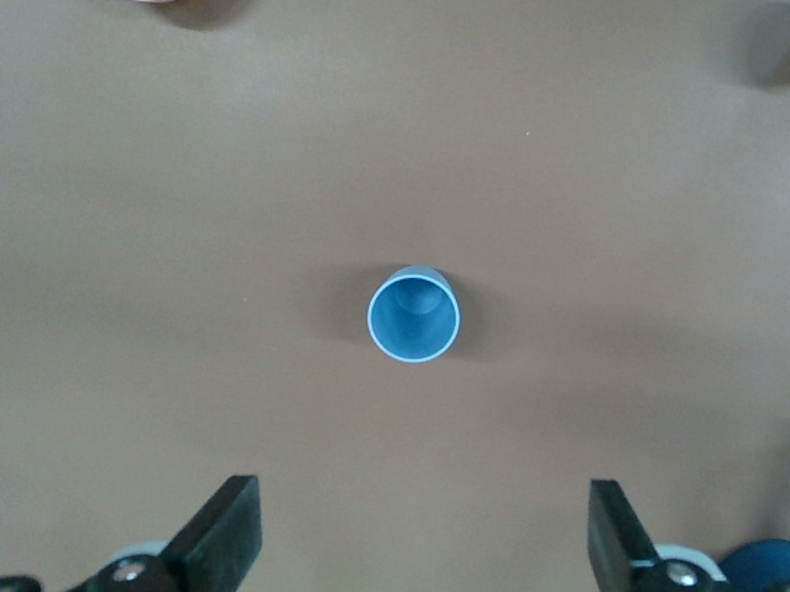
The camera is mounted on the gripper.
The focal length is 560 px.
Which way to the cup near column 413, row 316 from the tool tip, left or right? left
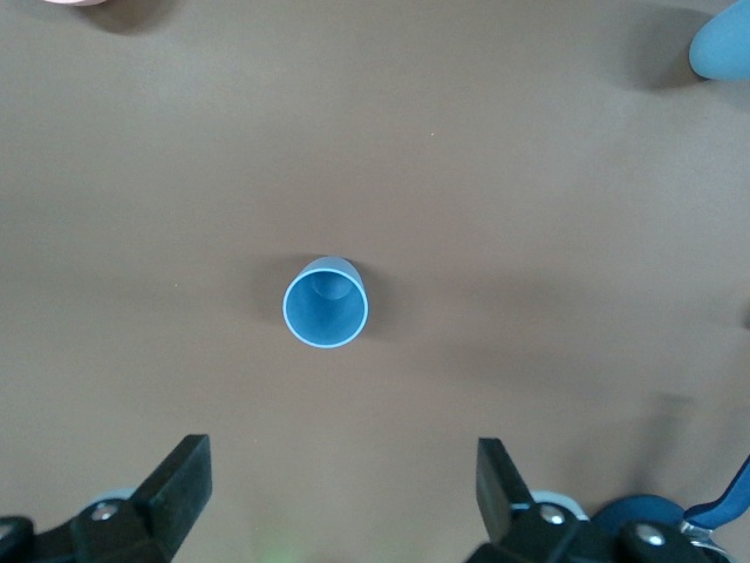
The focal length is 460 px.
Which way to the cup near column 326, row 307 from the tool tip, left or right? left
